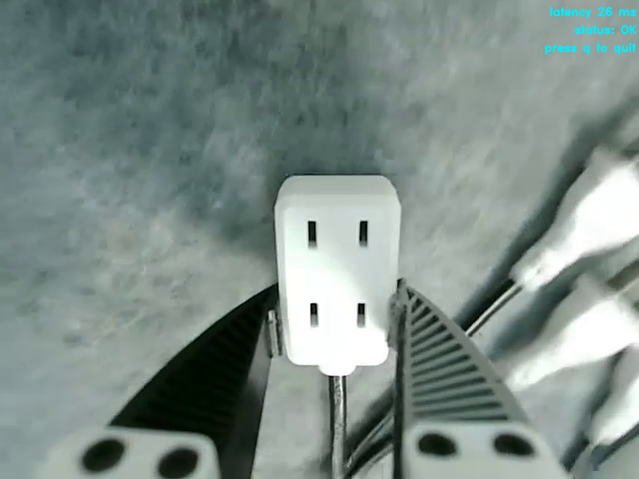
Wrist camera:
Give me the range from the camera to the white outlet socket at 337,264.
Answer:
roughly 12cm
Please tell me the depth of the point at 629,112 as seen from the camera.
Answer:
roughly 14cm
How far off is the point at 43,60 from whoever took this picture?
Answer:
roughly 13cm
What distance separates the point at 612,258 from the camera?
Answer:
roughly 15cm
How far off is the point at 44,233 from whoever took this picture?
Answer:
roughly 15cm
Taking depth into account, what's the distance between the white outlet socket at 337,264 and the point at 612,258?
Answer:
roughly 10cm
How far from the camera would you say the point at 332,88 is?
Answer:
roughly 13cm
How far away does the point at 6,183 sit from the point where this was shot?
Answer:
roughly 14cm
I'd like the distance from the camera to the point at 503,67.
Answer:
roughly 13cm
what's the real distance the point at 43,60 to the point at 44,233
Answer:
roughly 5cm
